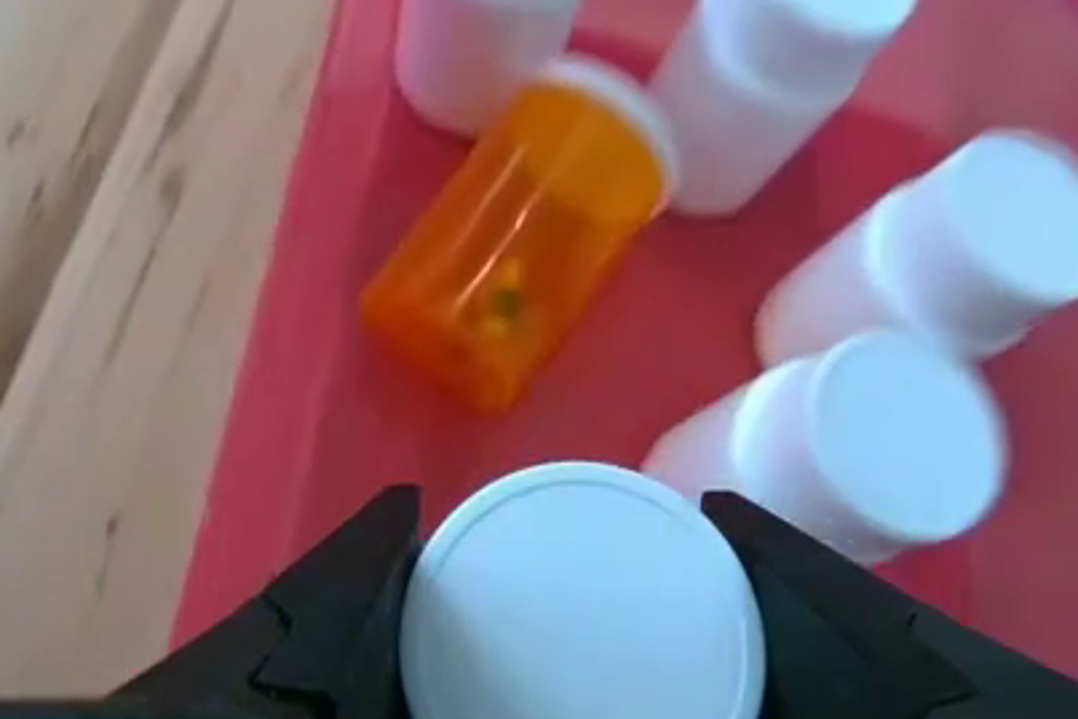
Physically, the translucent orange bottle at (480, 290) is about 0.075 meters in length.
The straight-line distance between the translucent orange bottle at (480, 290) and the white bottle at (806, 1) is 0.085 meters.
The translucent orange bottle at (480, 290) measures 0.038 meters across.
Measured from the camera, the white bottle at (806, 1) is 0.168 meters away.
